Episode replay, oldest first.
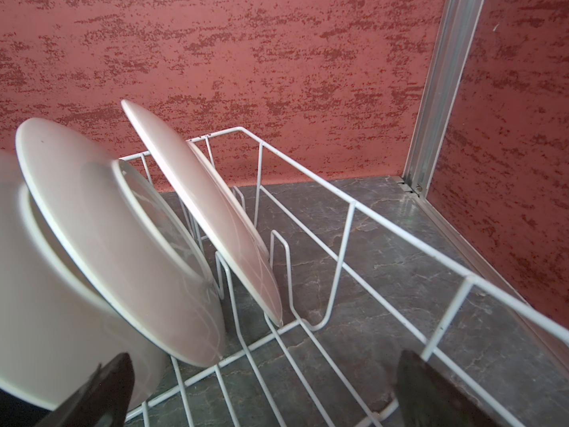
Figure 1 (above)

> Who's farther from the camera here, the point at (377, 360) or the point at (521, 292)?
The point at (521, 292).
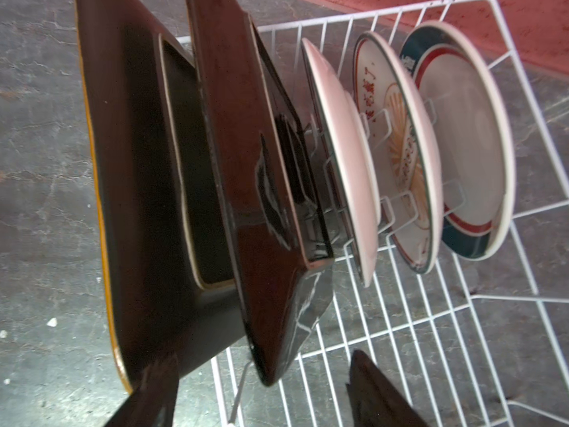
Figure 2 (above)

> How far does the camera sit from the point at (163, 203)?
11.9cm.
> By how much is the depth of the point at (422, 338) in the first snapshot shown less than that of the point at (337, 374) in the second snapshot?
12.8cm.
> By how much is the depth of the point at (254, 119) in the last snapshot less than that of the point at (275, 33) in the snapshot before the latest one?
25.3cm.
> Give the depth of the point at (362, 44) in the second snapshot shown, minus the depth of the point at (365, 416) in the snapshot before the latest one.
4.0cm.
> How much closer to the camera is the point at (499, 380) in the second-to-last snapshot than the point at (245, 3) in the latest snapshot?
16.4cm.
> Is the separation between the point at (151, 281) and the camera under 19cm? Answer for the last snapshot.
Yes.
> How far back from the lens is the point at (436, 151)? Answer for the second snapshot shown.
17.6cm.
